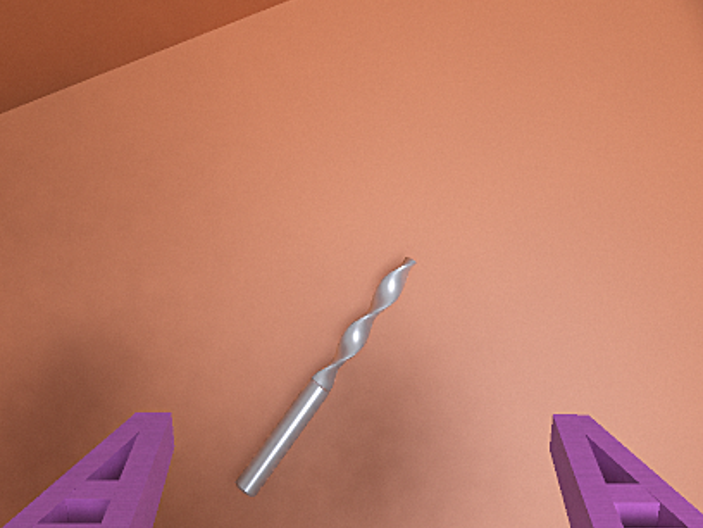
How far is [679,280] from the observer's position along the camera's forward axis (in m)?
0.23

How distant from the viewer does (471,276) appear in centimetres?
22.4

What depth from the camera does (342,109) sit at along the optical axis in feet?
0.74

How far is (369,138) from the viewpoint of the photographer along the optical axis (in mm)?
227

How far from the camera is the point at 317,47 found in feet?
0.75

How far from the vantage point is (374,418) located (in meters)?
0.22

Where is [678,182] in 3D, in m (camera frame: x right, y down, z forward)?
(0.079, -0.020, 0.228)

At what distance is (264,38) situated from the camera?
0.749 feet

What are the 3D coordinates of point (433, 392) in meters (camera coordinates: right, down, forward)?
(0.019, 0.030, 0.221)

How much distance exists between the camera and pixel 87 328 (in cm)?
22.0
